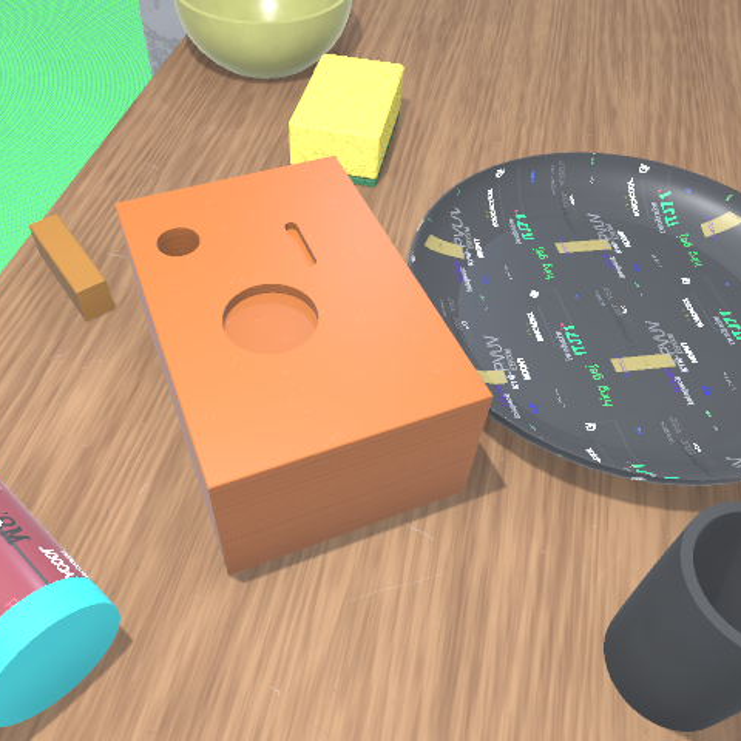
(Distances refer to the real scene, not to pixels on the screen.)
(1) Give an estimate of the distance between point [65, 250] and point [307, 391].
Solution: 21 cm
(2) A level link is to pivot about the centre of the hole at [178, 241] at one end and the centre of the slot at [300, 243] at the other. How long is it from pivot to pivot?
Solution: 6 cm
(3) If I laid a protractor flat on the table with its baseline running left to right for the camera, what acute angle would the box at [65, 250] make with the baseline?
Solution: 52°
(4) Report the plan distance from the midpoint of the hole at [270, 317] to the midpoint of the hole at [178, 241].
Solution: 7 cm
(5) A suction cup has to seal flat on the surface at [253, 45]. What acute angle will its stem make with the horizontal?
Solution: 10°
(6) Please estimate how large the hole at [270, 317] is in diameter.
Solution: 4 cm
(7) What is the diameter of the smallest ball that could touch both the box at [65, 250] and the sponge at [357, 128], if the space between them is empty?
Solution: 16 cm
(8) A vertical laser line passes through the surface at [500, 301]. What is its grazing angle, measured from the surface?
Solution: 90°
